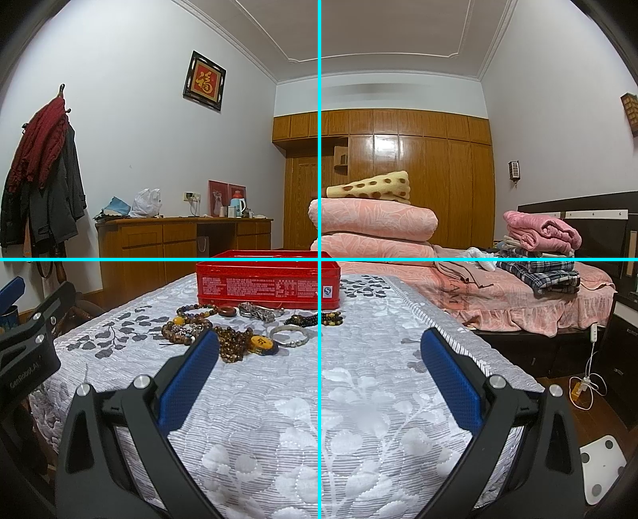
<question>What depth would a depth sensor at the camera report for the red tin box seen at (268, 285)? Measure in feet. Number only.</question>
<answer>1.3</answer>
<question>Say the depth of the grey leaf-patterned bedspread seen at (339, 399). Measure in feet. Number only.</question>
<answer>0.6</answer>
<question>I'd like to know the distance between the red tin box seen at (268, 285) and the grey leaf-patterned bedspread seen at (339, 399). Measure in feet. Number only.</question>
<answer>0.8</answer>
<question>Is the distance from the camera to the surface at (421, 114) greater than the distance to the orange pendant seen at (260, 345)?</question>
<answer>Yes</answer>
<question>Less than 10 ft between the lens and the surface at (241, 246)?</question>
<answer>Yes</answer>
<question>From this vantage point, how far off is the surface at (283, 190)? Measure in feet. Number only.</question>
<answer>14.3</answer>
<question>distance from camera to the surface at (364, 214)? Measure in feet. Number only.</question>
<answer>3.8</answer>
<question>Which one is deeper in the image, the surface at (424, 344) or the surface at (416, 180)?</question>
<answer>surface at (416, 180)</answer>
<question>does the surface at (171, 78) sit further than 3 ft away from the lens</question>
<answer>Yes</answer>
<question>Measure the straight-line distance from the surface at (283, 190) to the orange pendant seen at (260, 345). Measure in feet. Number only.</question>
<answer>14.3</answer>
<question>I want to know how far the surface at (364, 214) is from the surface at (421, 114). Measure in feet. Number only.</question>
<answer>10.1</answer>
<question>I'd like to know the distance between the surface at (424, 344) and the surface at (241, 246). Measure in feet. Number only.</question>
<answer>8.7</answer>
